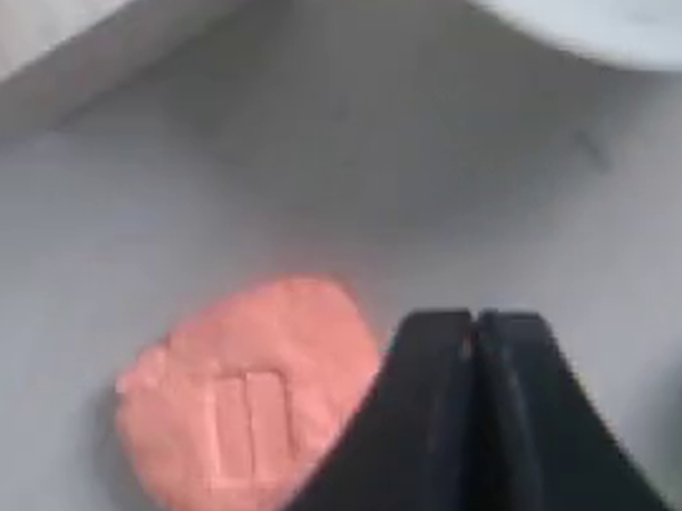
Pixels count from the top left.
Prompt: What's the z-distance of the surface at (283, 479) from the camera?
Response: About 259 mm

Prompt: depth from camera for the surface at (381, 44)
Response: About 257 mm

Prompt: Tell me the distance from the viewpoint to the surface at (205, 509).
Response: About 261 mm

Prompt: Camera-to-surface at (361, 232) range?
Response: About 263 mm

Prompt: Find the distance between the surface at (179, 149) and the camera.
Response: About 265 mm

